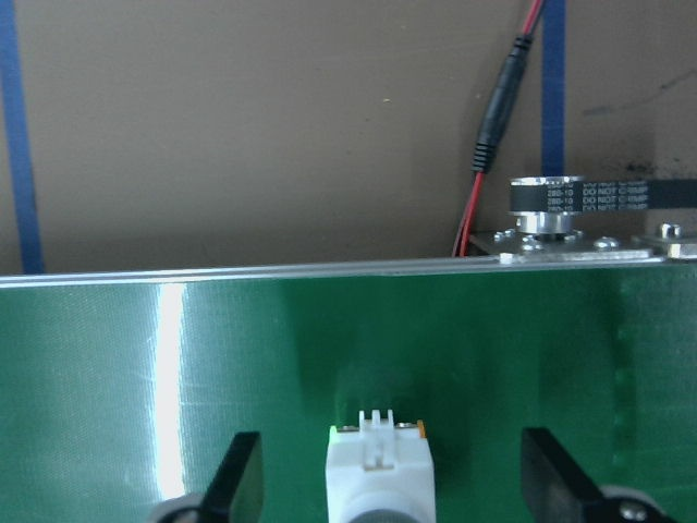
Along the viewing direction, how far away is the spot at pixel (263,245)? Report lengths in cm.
Looks like 23.4 cm.
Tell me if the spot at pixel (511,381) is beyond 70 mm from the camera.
yep
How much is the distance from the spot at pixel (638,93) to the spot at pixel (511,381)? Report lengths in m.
It's about 0.145 m.
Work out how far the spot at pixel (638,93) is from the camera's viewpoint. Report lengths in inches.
Approximately 8.7 in.
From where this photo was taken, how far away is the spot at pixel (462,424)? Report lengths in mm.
Roughly 174 mm from the viewpoint.
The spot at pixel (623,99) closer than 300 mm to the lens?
yep
